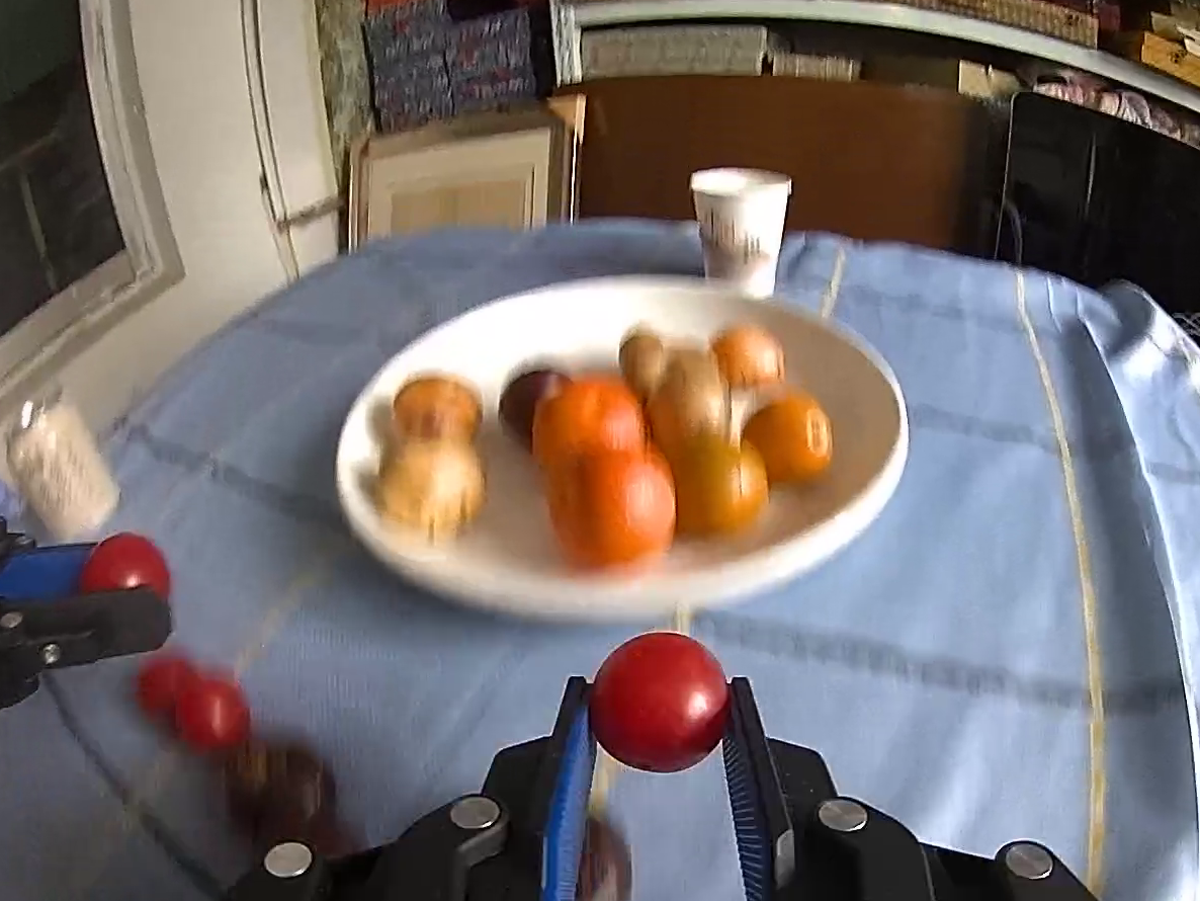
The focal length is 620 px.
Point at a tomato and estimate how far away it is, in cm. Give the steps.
Location: (659, 697)
Edges: (588, 701), (726, 701)
Span in pixels = 726 − 588 = 138 px
Real span ≈ 2.6 cm
Depth = focal length × real span / span in pixels = 620 × 2.6 / 138 = 11.7 cm
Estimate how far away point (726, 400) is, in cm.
24.5
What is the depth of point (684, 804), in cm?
17.1
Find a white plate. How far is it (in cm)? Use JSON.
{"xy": [783, 550], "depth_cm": 19.1}
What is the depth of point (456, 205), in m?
1.223
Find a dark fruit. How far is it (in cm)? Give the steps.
Location: (524, 390)
Edges: (509, 432), (545, 368)
Span in pixels = √((545 − 509)² + (432 − 368)²) = 73 px
Real span ≈ 3.3 cm
Depth = focal length × real span / span in pixels = 620 × 3.3 / 73 = 28.0 cm
